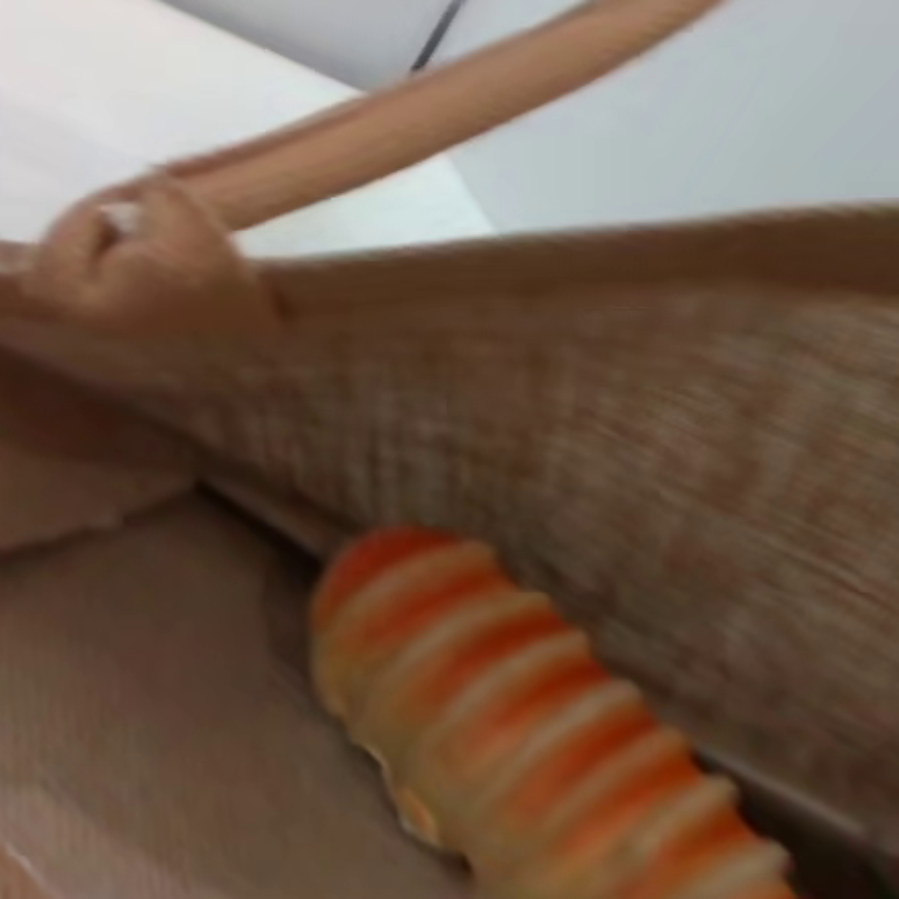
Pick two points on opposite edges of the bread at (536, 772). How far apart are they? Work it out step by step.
True size ≈ 5.2 cm
Edge pixels: (453, 854), (628, 683)
Size in the image = √((628 − 453)² + (854 − 683)²) = 245 px
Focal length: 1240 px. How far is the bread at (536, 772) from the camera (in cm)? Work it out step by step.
Depth = focal length × true size ÷ size in the image = 1240 × 5.2 ÷ 245 = 26.3 cm
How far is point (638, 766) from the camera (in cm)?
25.4
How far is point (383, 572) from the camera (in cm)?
27.0
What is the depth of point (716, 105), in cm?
58.9
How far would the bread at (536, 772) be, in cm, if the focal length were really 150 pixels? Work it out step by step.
Depth = focal length × true size ÷ size in the image = 150 × 5.2 ÷ 245 = 3.2 cm
